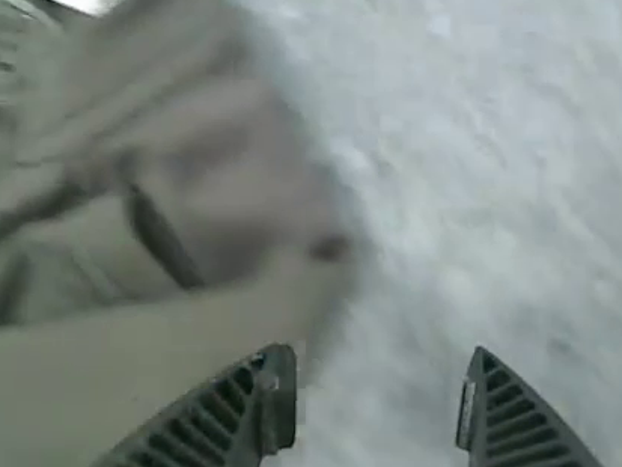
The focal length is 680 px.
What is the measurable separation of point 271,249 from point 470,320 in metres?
0.056

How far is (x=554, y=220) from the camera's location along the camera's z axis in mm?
184

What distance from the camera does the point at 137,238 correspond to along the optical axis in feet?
0.573

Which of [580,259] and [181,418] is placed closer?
[181,418]

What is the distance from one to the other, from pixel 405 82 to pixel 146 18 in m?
0.070

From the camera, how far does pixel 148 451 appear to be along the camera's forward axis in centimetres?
9.9

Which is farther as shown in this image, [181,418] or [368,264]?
[368,264]

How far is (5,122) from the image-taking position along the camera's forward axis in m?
0.177

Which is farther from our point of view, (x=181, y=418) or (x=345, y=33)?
(x=345, y=33)

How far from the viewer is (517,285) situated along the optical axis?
0.181m

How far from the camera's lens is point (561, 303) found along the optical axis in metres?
0.181

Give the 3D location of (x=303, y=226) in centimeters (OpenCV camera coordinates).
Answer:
(-0.2, -0.2, 17.9)

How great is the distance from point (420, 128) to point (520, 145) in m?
0.028

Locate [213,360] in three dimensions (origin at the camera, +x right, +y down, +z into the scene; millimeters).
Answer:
(-24, 31, 166)

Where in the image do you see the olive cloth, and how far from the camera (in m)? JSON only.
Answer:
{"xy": [14, 347], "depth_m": 0.170}

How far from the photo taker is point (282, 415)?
4.82 inches

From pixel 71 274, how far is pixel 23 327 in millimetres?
17

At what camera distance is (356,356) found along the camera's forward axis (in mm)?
177
